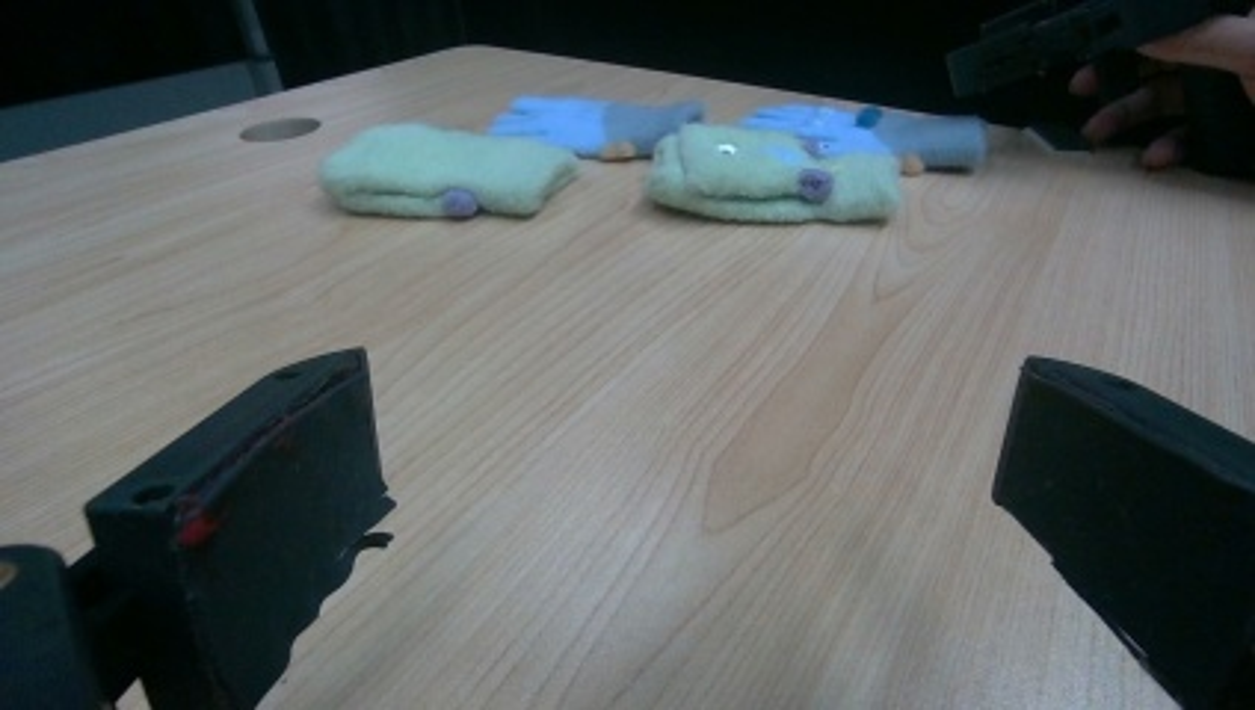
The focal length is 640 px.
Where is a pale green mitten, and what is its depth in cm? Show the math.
Position in the image: (412, 170)
Edges: (324, 165), (572, 180)
Span in pixels = √((572 - 324)² + (180 - 165)²) = 248 px
Real span ≈ 11.6 cm
Distance from the camera = focal length · real span / span in pixels = 640 · 11.6 / 248 = 29.9 cm
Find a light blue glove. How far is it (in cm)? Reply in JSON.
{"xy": [602, 128], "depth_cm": 36.4}
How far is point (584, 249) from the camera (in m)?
0.273
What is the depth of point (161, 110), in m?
1.175
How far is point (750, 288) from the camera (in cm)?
24.8
